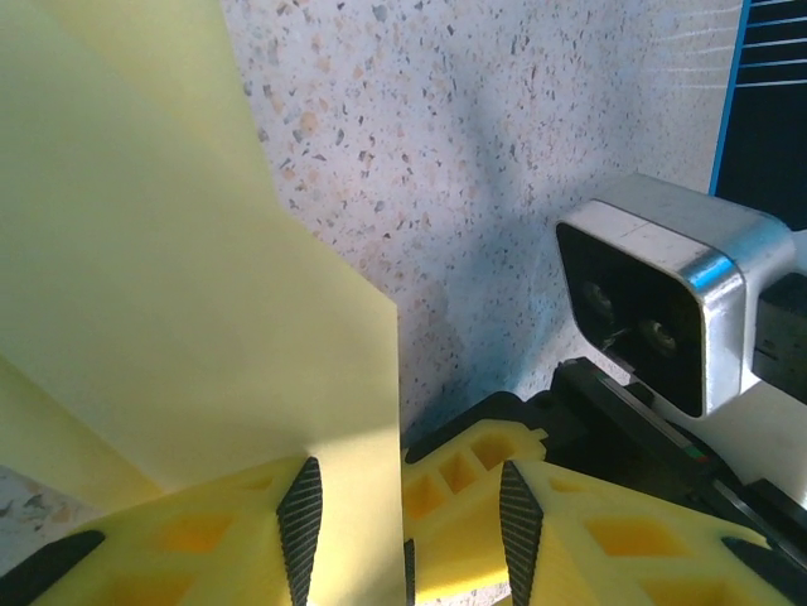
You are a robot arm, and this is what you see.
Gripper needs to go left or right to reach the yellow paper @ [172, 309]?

Left

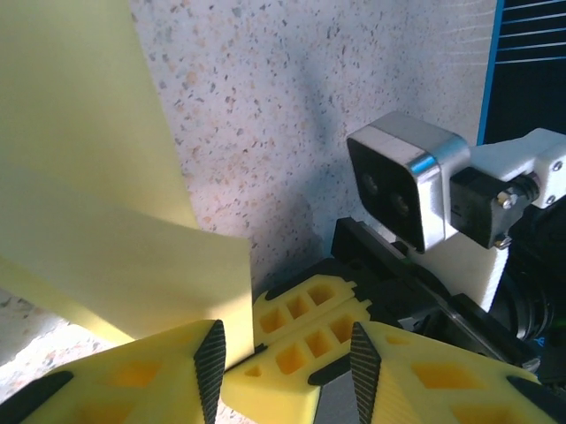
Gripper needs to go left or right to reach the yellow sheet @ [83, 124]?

Left

